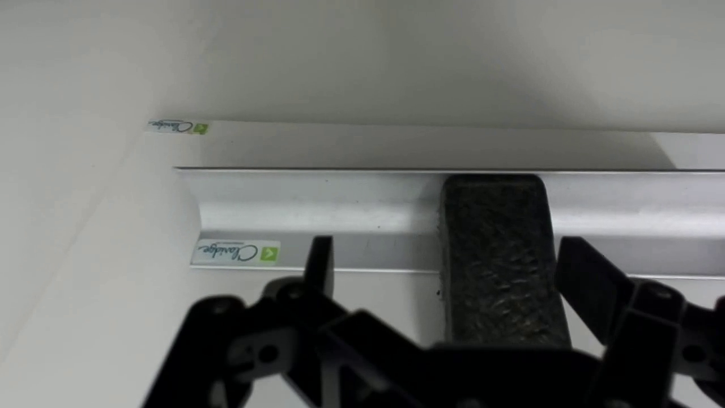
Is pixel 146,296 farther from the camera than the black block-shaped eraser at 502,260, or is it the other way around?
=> pixel 146,296
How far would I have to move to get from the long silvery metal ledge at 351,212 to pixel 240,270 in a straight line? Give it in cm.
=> 7 cm
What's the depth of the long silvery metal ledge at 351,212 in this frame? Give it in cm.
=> 24 cm
